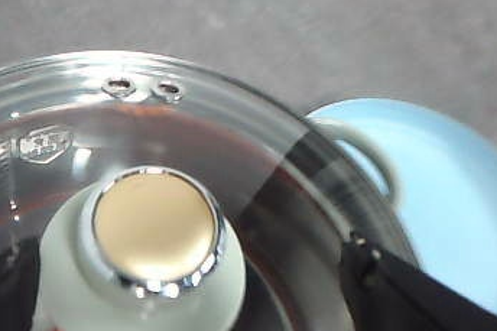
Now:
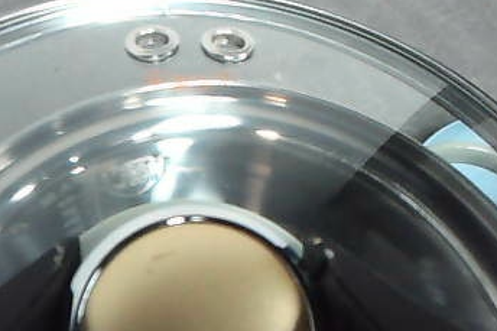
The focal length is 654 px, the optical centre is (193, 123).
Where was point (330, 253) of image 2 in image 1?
on the gripper
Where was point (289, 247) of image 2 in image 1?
moved
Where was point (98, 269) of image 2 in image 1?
moved
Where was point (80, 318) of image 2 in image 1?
moved
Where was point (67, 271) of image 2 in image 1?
on the gripper
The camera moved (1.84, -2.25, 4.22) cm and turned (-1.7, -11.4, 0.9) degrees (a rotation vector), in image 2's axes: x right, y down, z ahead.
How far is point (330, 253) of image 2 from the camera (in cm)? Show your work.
In image 1: it moves with the camera, so can't triangulate
Depth by eye: about 11.8 cm
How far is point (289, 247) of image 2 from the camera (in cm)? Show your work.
In image 1: it moved, so can't triangulate
Depth by eye: about 11.2 cm
